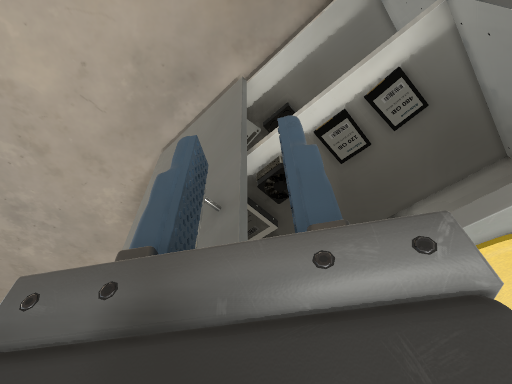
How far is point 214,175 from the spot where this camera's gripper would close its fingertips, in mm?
419

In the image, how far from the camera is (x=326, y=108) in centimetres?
52.9

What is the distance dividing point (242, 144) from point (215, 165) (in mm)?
72

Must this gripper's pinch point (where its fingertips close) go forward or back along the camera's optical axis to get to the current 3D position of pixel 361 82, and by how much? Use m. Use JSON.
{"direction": "forward", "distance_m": 0.347}

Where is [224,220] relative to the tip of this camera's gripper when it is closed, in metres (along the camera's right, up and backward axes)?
(-0.039, -0.068, -0.285)

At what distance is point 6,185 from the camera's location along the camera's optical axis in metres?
1.19

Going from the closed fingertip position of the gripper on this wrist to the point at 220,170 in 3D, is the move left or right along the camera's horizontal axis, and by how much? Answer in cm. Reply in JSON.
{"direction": "left", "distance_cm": 6.0}

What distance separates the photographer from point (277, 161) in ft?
1.89

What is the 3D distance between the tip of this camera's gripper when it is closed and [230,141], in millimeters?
467

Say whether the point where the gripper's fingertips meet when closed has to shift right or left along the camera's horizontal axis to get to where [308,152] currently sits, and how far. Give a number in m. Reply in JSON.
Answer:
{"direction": "right", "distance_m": 0.028}

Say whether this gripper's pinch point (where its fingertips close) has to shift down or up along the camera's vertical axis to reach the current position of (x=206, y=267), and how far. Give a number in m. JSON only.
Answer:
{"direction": "down", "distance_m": 0.043}

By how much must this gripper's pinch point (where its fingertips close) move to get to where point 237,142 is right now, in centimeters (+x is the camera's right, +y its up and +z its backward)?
(-2.9, 7.3, -42.7)

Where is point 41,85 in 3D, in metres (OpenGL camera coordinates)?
(-0.684, 0.340, -0.930)

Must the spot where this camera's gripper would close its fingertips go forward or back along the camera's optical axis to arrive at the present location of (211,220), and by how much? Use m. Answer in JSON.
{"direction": "forward", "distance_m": 0.314}

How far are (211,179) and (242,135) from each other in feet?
0.37

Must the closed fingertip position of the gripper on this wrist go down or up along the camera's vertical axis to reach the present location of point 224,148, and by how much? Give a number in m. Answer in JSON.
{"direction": "up", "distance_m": 0.065}

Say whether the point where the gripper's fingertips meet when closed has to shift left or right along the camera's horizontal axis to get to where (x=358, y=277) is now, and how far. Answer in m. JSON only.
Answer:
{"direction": "right", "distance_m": 0.028}

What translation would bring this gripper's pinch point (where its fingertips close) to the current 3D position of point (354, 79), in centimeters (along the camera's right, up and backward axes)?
(17.5, 16.5, -34.4)

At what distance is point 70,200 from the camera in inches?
49.17

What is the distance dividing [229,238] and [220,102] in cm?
55.9
